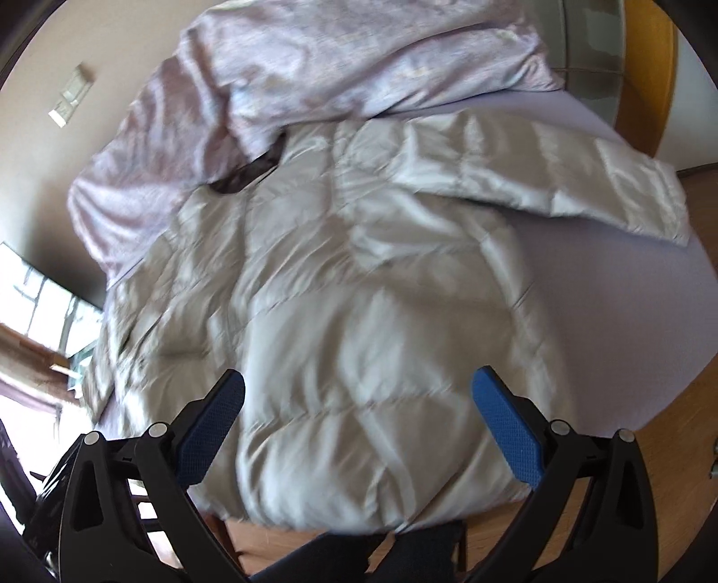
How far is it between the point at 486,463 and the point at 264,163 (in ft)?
1.507

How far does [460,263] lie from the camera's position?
184mm

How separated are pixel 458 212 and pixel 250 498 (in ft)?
0.910

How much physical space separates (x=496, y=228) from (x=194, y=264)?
11.87 inches

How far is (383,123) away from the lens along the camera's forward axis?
308mm

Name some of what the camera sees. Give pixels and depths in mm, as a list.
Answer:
- jacket [341,314]: 186 mm

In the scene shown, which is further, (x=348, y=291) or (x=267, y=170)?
(x=267, y=170)

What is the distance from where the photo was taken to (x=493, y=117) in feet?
0.749

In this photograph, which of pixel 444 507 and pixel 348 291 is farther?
pixel 348 291

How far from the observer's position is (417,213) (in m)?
0.213

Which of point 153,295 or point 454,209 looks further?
point 153,295

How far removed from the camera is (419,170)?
228 millimetres

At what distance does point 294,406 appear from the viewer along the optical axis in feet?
0.579

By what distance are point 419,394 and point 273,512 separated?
5.44 inches

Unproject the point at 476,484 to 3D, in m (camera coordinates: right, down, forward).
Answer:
(0.071, 0.109, 0.125)

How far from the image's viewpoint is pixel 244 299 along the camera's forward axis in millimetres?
237

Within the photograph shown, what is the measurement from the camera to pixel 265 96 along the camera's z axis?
1.027ft

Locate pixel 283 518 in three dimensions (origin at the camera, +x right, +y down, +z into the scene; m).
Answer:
(-0.052, 0.157, 0.147)
